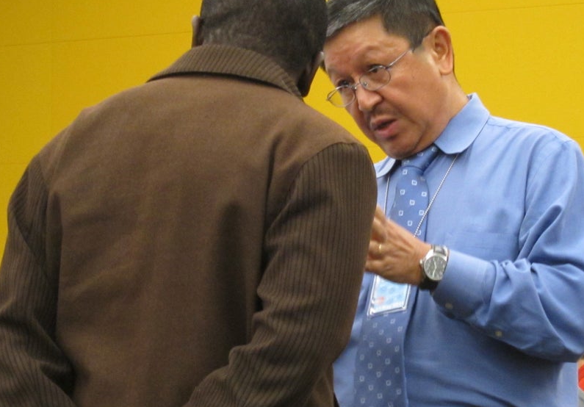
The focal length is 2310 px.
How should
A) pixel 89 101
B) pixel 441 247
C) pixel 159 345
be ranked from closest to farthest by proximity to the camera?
pixel 159 345, pixel 441 247, pixel 89 101

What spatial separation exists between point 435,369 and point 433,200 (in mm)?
335

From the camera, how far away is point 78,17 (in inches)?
642

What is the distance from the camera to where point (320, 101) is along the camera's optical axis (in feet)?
47.3

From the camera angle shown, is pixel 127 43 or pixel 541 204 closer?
pixel 541 204

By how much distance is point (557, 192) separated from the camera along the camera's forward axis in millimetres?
3323

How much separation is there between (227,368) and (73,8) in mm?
14158

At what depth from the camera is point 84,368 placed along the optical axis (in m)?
2.48

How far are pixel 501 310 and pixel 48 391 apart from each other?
865mm

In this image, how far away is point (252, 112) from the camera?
248 cm

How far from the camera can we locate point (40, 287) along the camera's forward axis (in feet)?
8.34

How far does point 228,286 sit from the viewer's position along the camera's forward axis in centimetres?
241

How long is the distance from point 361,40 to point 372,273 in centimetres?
46

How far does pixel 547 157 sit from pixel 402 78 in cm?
29

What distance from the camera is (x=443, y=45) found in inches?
145

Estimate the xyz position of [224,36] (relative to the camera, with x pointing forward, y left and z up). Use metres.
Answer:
(2.65, 0.08, 0.19)

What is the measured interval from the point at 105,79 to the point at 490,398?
12.9 meters

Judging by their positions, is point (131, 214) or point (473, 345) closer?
point (131, 214)

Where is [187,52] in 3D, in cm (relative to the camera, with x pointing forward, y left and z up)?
(272, 12, 18)

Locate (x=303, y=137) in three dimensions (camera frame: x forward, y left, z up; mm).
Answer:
(2444, -12, 70)

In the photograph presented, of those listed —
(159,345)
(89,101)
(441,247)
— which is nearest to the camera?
(159,345)

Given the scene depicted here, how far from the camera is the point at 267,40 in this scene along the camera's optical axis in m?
2.63
